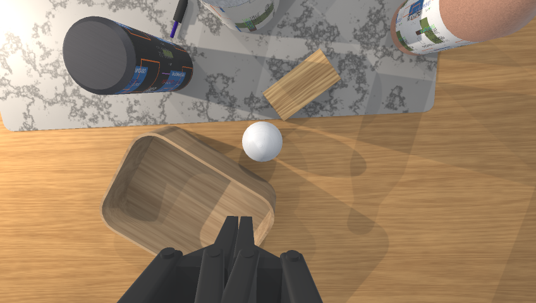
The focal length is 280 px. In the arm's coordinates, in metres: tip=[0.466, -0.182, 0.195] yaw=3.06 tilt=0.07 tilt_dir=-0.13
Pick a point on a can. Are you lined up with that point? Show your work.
Can: at (123, 59)
Going straight down, the gripper lands at: (266, 152)
Gap right in the picture ~ -0.094 m
Gap up in the picture ~ 0.083 m
Picture right, in the arm's axes = (cos(yaw), sin(yaw)) = (cos(3.06), sin(3.06)) = (-0.997, 0.082)
Picture up, in the arm's axes = (-sin(yaw), cos(yaw)) = (-0.082, -0.997)
Move = gap right * picture right + gap up * picture up = -0.094 * (-0.997, 0.082) + 0.083 * (-0.082, -0.997) = (0.087, -0.090) m
Goal = tip + move = (0.466, -0.182) + (0.087, -0.090) = (0.553, -0.272) m
Distance to move = sqrt(0.087**2 + (-0.090)**2) = 0.125 m
Lined up (within 0.02 m)? 0.125 >= 0.02, so no
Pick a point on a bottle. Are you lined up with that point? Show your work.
Bottle: at (456, 23)
Going straight down, the gripper lands at: (266, 152)
Gap right in the picture ~ 0.133 m
Gap up in the picture ~ 0.114 m
Picture right, in the arm's axes = (cos(yaw), sin(yaw)) = (cos(3.06), sin(3.06)) = (-0.997, 0.082)
Picture up, in the arm's axes = (-sin(yaw), cos(yaw)) = (-0.082, -0.997)
Move = gap right * picture right + gap up * picture up = 0.133 * (-0.997, 0.082) + 0.114 * (-0.082, -0.997) = (-0.142, -0.103) m
Goal = tip + move = (0.466, -0.182) + (-0.142, -0.103) = (0.324, -0.285) m
Distance to move = sqrt((-0.142)**2 + (-0.103)**2) = 0.175 m
Lined up (within 0.02 m)? 0.175 >= 0.02, so no
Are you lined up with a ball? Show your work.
Ball: at (262, 141)
Going straight down, the gripper lands at: (266, 152)
Gap right in the picture ~ -0.004 m
Gap up in the picture ~ 0.012 m
Picture right, in the arm's axes = (cos(yaw), sin(yaw)) = (cos(3.06), sin(3.06)) = (-0.997, 0.082)
Picture up, in the arm's axes = (-sin(yaw), cos(yaw)) = (-0.082, -0.997)
Move = gap right * picture right + gap up * picture up = -0.004 * (-0.997, 0.082) + 0.012 * (-0.082, -0.997) = (0.003, -0.012) m
Goal = tip + move = (0.466, -0.182) + (0.003, -0.012) = (0.469, -0.194) m
Distance to move = sqrt(0.003**2 + (-0.012)**2) = 0.012 m
Lined up (within 0.02 m)? 0.012 < 0.02, so yes
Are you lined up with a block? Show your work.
Block: at (301, 85)
Going straight down, the gripper lands at: (266, 152)
Gap right in the picture ~ 0.034 m
Gap up in the picture ~ 0.069 m
Picture right, in the arm's axes = (cos(yaw), sin(yaw)) = (cos(3.06), sin(3.06)) = (-0.997, 0.082)
Picture up, in the arm's axes = (-sin(yaw), cos(yaw)) = (-0.082, -0.997)
Move = gap right * picture right + gap up * picture up = 0.034 * (-0.997, 0.082) + 0.069 * (-0.082, -0.997) = (-0.040, -0.066) m
Goal = tip + move = (0.466, -0.182) + (-0.040, -0.066) = (0.426, -0.248) m
Distance to move = sqrt((-0.040)**2 + (-0.066)**2) = 0.077 m
Lined up (within 0.02 m)? 0.077 >= 0.02, so no
